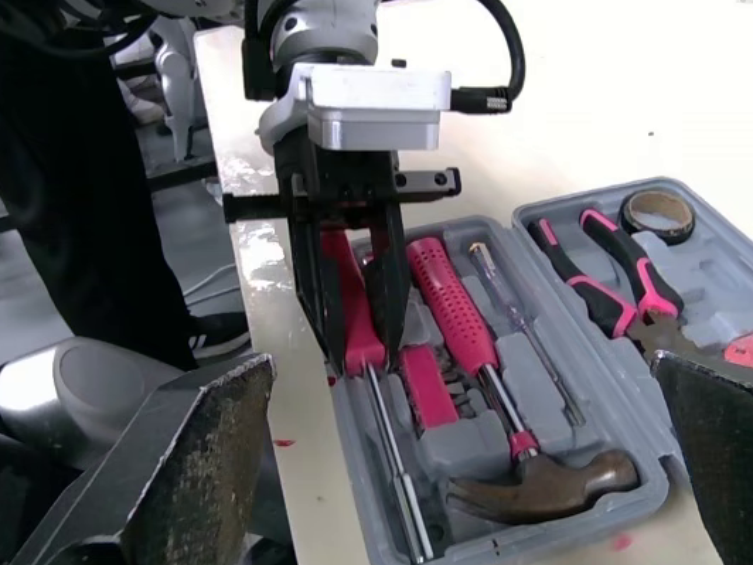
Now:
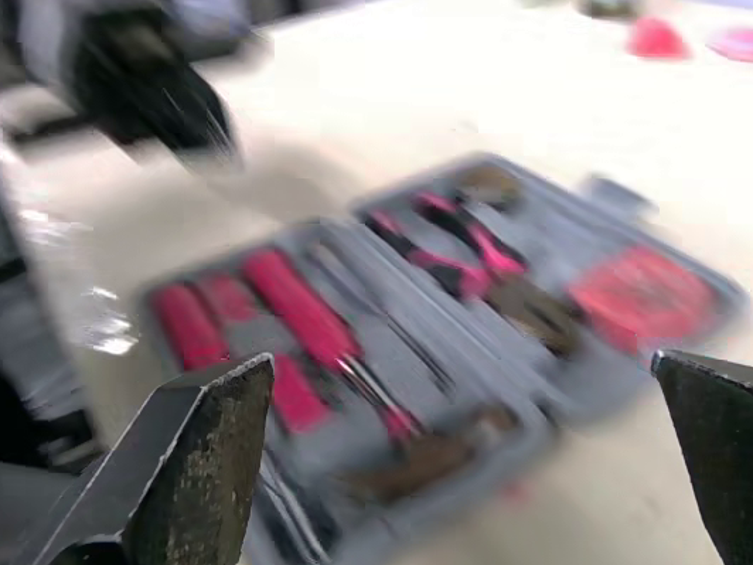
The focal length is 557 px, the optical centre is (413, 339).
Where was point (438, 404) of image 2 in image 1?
[563, 434]
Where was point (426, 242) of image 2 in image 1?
[585, 264]
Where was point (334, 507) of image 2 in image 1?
[448, 507]
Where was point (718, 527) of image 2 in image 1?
on the gripper
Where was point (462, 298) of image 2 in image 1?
[608, 330]
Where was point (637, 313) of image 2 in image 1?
out of view
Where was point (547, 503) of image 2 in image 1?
[649, 561]
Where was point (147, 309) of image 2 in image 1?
hidden
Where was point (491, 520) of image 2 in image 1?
[590, 561]
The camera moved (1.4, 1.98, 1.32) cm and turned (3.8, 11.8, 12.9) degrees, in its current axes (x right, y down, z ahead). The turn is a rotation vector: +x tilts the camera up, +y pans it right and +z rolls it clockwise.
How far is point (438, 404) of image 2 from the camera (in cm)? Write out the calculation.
In image 1: (563, 434)
Lens distortion: small
With the camera's turn undone = (563, 434) rotated by (-3.8, -11.8, -12.9) degrees = (468, 446)
Parallax in y = 446 − 404 = 42 px
Pixels from centre = 446 − 339 = 107 px
Depth = (focal length × move down − pixels from centre × move ahead) ÷ parallax = (557 × 1.98 − 107 × 1.32) ÷ 42 = (1102.86 − 141.24) ÷ 42 = 961.62 ÷ 42 = 22.9 cm
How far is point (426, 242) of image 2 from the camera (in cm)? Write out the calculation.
In image 1: (585, 264)
Lens distortion: small
With the camera's turn undone = (585, 264) rotated by (-3.8, -11.8, -12.9) degrees = (449, 281)
Parallax in y = 281 − 242 = 39 px
Pixels from centre = 281 − 339 = -58 px
Depth = (focal length × move down − pixels from centre × move ahead) ÷ parallax = (557 × 1.98 − (-58) × 1.32) ÷ 39 = (1102.86 − (-76.56)) ÷ 39 = 1179.42 ÷ 39 = 30.2 cm
